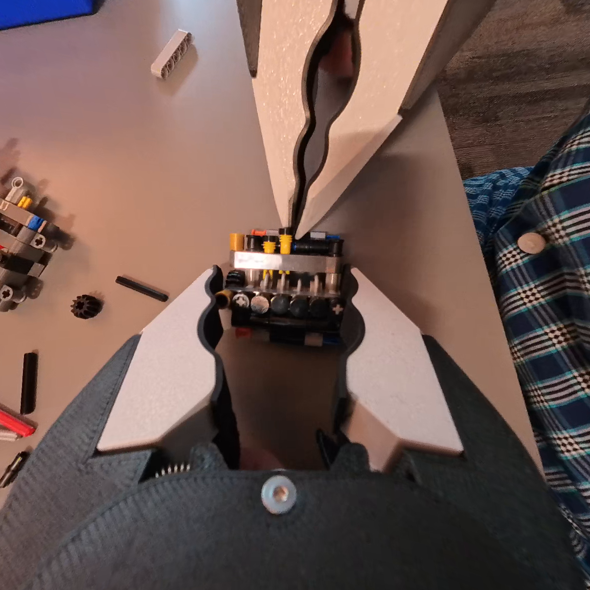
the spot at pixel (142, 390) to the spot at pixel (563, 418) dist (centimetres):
16.5
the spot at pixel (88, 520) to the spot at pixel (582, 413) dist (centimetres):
17.1
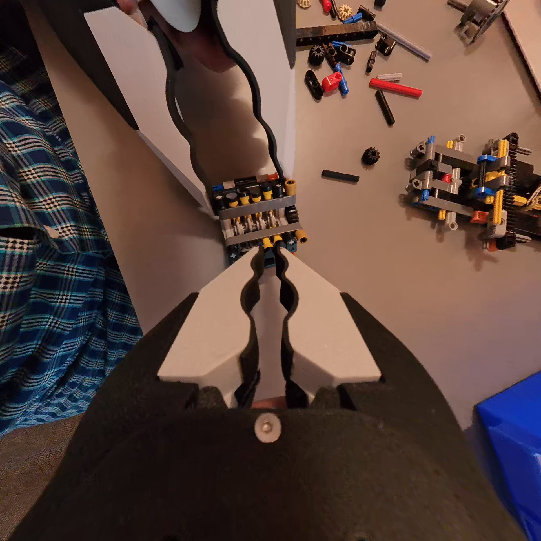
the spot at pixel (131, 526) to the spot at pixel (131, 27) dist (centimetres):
15.9
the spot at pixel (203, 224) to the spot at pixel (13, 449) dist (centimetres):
123.8
